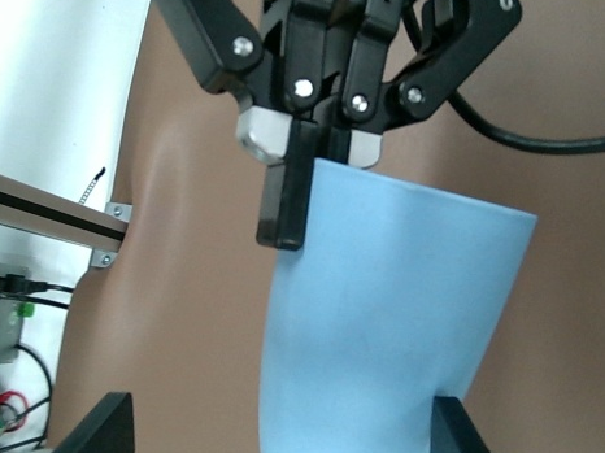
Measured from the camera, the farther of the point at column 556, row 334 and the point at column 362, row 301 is the point at column 556, row 334.
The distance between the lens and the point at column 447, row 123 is 20.4in.
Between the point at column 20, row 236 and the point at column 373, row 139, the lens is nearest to the point at column 373, row 139.
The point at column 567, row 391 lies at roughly 17.2in from the camera.
